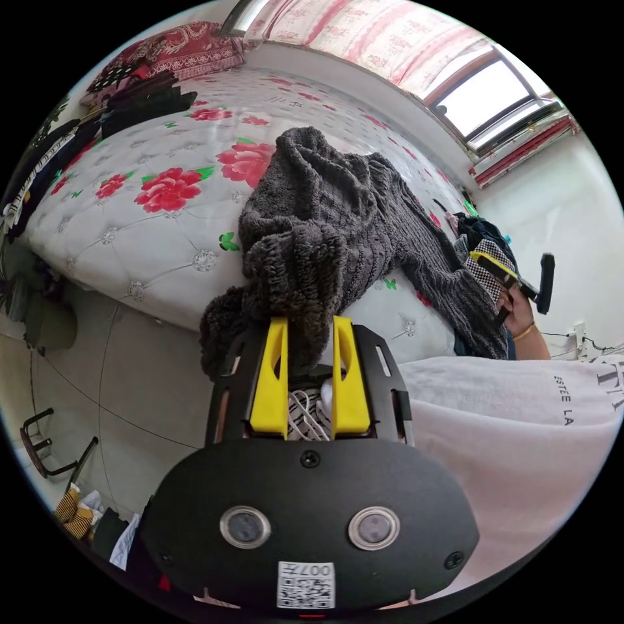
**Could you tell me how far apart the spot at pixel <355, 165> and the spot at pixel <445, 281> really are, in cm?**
roughly 37.5 cm

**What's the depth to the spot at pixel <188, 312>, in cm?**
roughly 21.8 cm

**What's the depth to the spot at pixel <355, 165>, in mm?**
roughly 347 mm

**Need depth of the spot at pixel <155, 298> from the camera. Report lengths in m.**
roughly 0.198 m

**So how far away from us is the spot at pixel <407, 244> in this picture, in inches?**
roughly 15.9 in

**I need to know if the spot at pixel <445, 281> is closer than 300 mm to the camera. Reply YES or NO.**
NO

